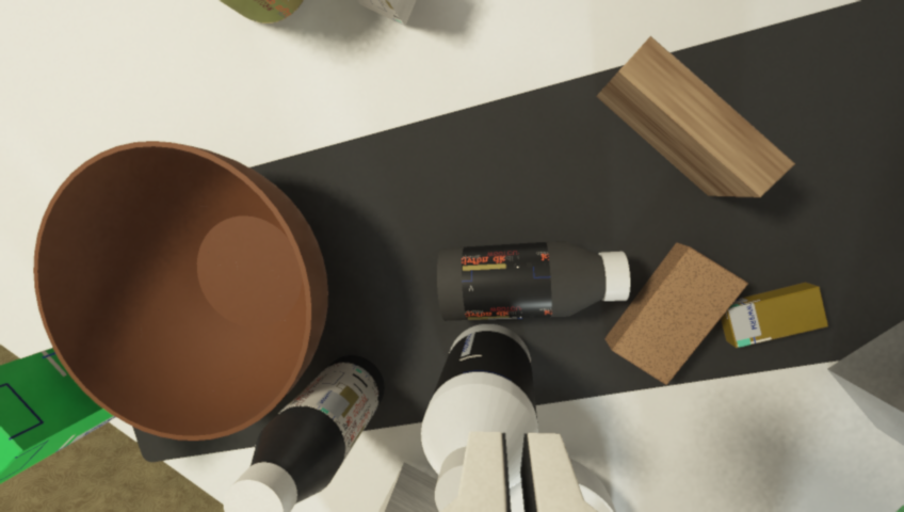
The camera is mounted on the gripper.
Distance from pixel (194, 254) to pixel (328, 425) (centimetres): 18.0
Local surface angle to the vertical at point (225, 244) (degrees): 90
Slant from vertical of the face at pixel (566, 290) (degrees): 84
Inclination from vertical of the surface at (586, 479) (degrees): 2
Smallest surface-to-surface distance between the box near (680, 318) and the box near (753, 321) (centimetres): 0.4
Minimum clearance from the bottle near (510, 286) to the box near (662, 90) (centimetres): 6.2
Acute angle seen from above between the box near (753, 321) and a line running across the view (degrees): 18
